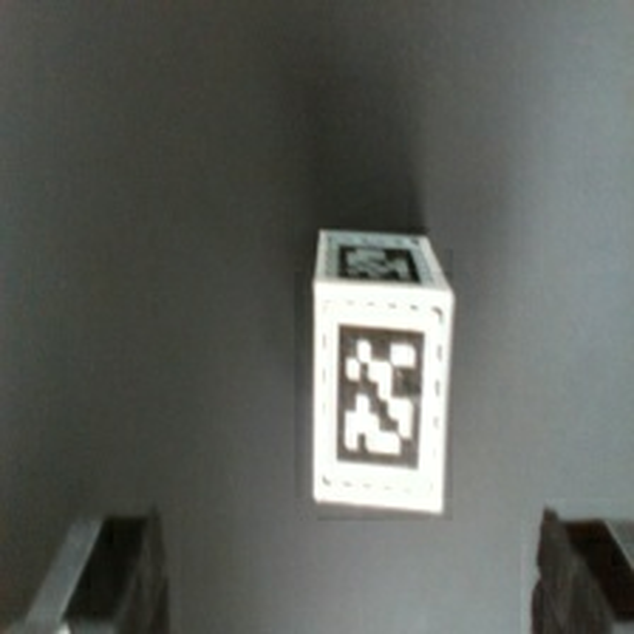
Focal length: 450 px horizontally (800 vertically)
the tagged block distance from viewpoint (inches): 4
